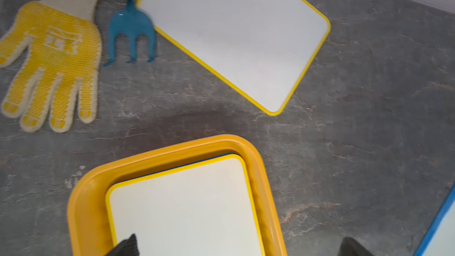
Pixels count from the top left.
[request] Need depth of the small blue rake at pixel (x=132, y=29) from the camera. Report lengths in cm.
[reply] The depth is 33.9cm.
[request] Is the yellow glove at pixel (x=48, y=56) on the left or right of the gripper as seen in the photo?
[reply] Left.
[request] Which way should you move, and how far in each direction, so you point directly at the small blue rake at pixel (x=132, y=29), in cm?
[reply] About 16.4cm to the left and 7.9cm up.
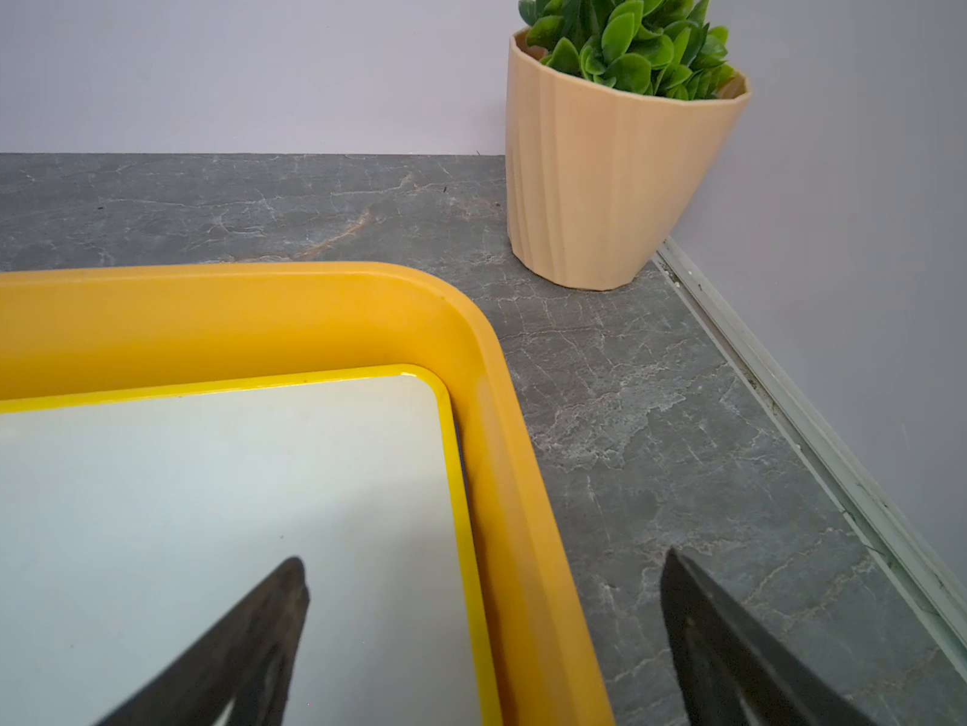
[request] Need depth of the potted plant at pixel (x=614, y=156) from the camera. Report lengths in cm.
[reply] The depth is 21.2cm.
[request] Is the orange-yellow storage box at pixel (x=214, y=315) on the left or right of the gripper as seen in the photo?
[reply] Left.
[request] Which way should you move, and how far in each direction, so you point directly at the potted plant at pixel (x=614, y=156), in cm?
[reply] About 6.7cm to the right and 7.9cm up.
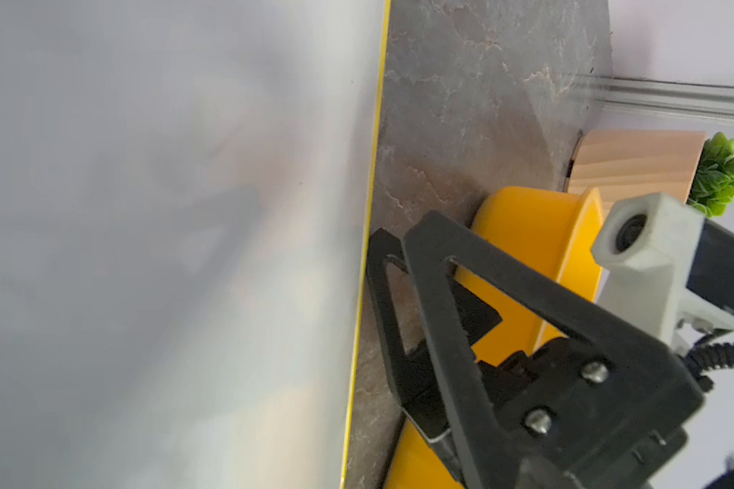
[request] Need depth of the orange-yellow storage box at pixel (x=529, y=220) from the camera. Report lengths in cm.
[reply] The depth is 31.7cm.
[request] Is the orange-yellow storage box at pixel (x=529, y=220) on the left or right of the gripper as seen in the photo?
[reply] Right.
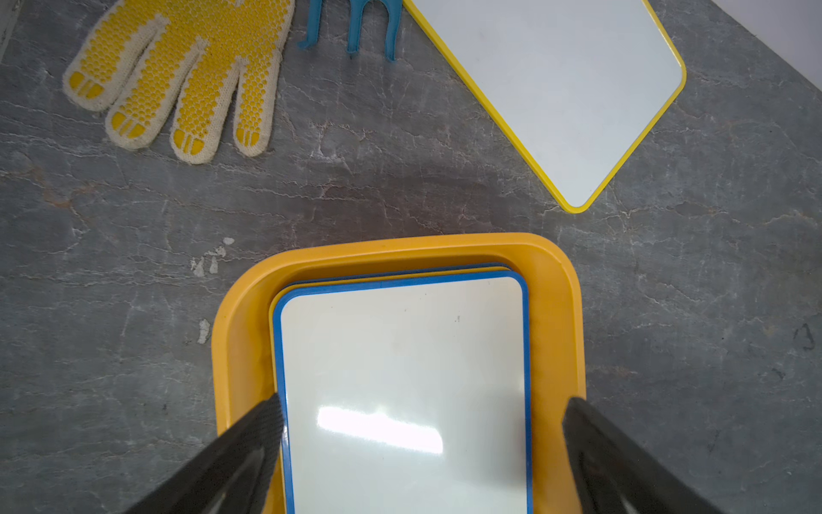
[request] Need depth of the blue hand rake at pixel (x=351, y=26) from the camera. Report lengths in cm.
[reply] The depth is 23.7cm.
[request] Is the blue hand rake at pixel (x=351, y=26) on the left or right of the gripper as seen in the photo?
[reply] Left.
